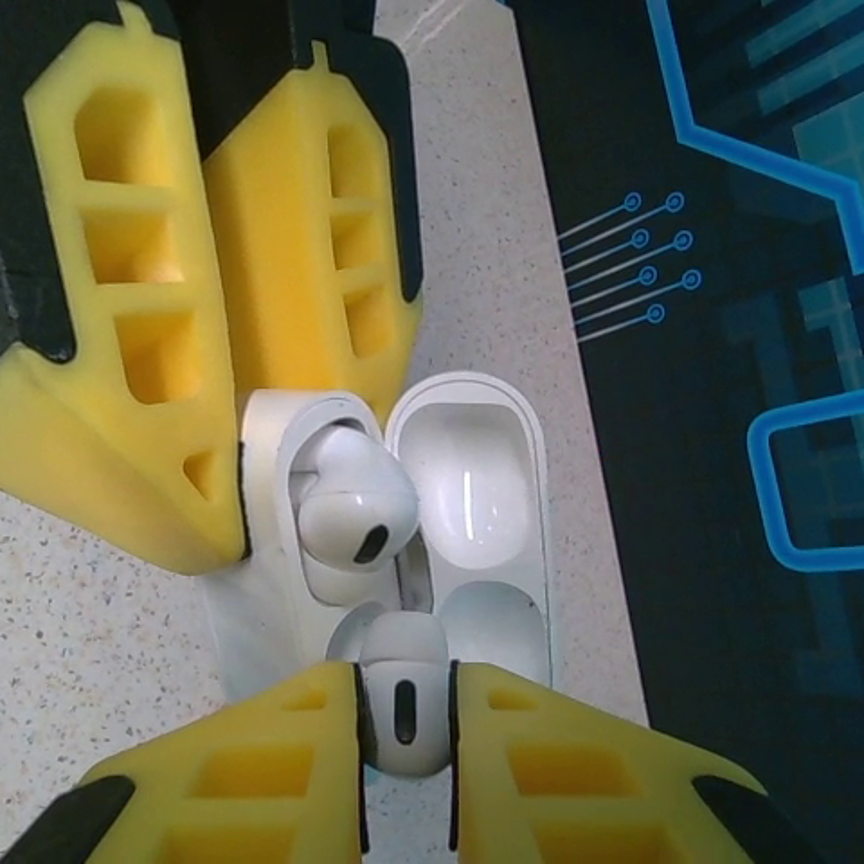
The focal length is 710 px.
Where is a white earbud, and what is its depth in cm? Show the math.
Position in the image: (355, 499)
Opposite edges: (296, 467), (407, 541)
Span in pixels = √((407 - 296)² + (541 - 467)²) = 133 px
Real span ≈ 1.7 cm
Distance = focal length × real span / span in pixels = 710 × 1.7 / 133 = 9.1 cm
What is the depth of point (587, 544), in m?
0.654
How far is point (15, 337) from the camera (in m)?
0.068
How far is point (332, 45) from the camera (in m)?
0.098
